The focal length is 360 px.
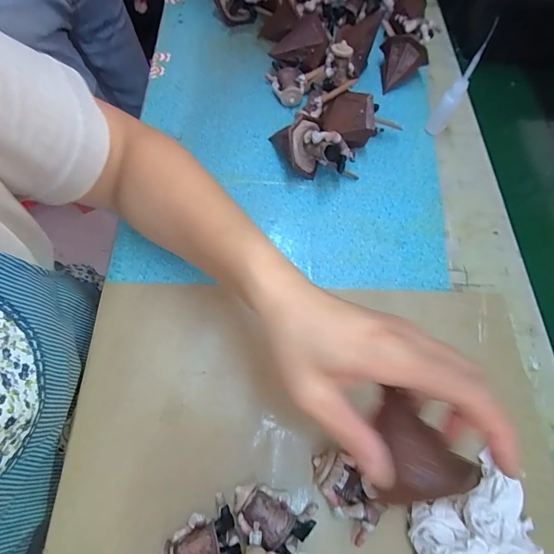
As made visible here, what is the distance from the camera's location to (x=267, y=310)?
21.3 centimetres

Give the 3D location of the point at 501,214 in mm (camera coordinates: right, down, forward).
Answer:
(264, -74, 432)

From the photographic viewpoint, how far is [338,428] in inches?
7.75

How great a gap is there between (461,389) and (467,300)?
232 mm

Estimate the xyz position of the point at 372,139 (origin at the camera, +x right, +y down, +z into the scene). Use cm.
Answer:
(12.2, -17.5, 46.5)

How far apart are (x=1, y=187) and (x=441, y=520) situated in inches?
15.03

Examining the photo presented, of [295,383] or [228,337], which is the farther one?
[228,337]

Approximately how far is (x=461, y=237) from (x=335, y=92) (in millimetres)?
221

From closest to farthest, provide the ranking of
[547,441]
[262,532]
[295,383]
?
[295,383]
[262,532]
[547,441]

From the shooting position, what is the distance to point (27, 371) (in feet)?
0.703

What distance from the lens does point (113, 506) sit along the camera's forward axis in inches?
10.78

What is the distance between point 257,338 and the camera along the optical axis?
0.333 meters

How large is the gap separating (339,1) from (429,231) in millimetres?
402

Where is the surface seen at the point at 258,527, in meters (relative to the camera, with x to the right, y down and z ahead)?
(-0.013, 0.180, 0.254)

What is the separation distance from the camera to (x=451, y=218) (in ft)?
1.383

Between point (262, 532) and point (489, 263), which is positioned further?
point (489, 263)

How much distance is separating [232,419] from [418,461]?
16.3 centimetres

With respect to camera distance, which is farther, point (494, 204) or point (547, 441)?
point (494, 204)

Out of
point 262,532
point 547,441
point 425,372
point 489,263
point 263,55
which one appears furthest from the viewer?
point 263,55

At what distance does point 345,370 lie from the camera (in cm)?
19.0

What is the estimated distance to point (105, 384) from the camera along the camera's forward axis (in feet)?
1.019

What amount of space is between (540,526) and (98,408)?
37.3 cm

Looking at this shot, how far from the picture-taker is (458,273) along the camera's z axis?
388 mm
